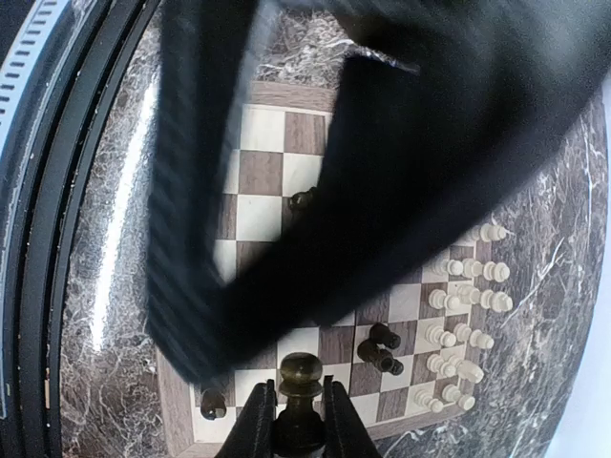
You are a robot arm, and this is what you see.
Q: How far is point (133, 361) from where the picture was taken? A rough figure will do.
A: It's 22 cm away.
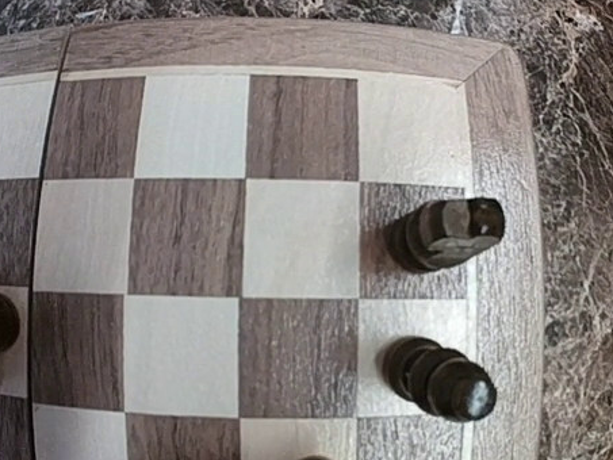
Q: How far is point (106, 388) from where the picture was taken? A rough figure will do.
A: It's 11 cm away.
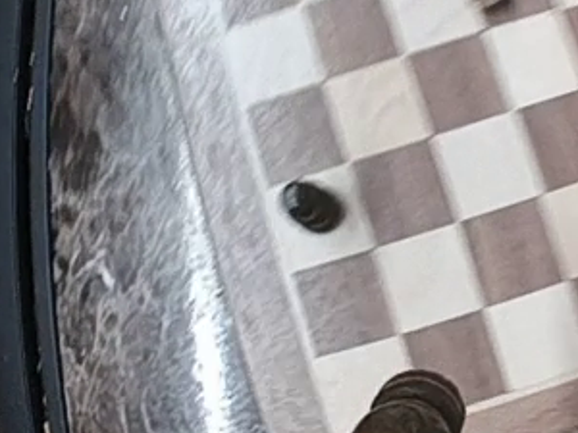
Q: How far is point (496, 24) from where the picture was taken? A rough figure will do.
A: It's 22 cm away.
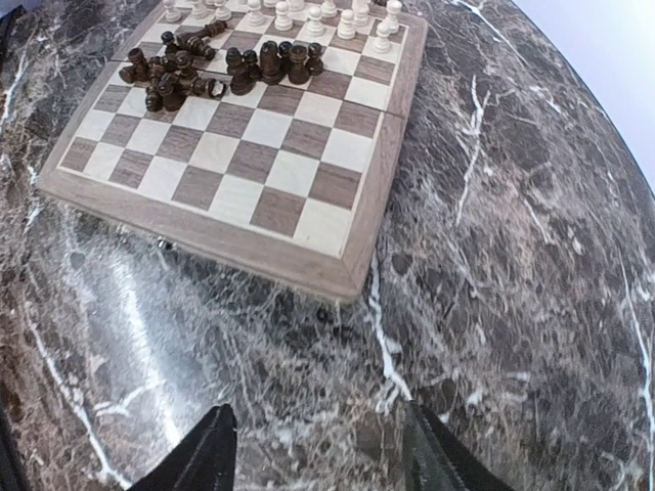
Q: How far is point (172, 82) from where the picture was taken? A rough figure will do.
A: It's 24 cm away.
